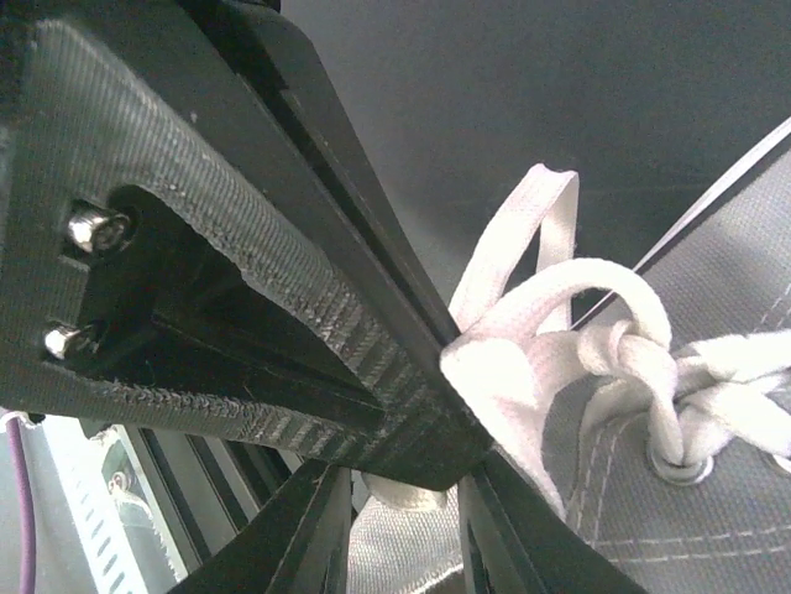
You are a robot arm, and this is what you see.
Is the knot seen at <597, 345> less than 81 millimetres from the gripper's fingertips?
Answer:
yes
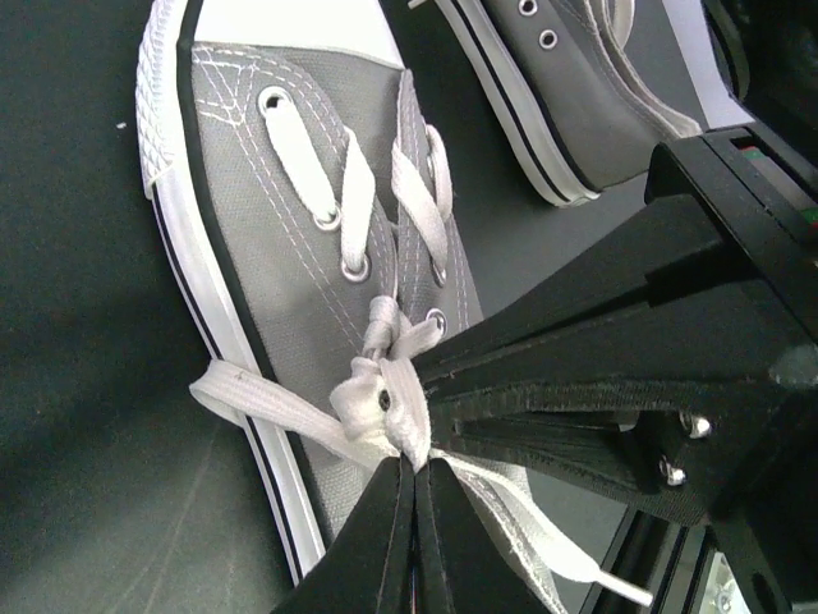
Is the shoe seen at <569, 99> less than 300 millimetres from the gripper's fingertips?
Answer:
yes
